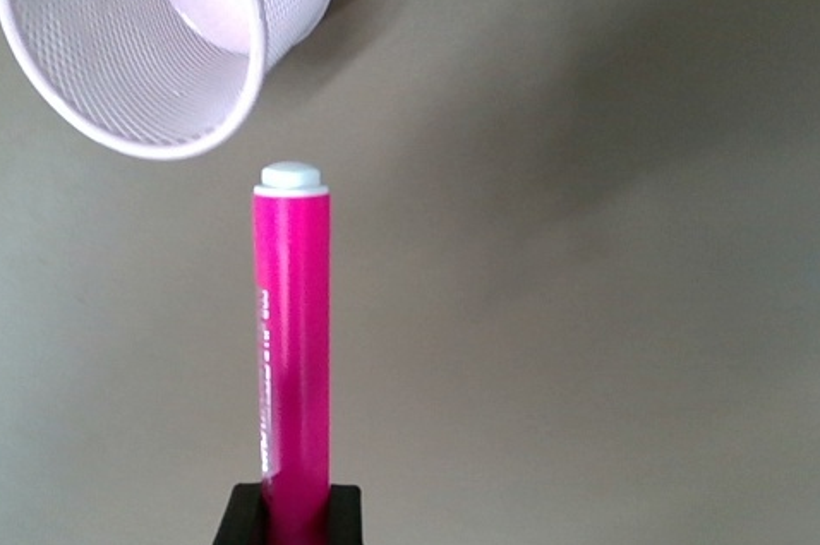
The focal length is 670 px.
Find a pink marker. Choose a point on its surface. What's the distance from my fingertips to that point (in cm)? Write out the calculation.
Where the fingertips would meet: pixel (294, 524), depth ≈ 16.4 cm
Pink marker: pixel (290, 206), depth ≈ 12.4 cm
Ahead = object depth - fingertip depth = 12.4 - 16.4 = -4.0 cm
Right of the fingertips ≈ 0.2 cm
Down from the fingertips ≈ -7.5 cm
Distance = √(ahead² + right² + down²) = √((-4.0)² + 0.2² + (-7.5)²) = 8.5 cm
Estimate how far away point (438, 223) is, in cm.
31.7
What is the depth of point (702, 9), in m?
0.24
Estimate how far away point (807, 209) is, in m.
0.27
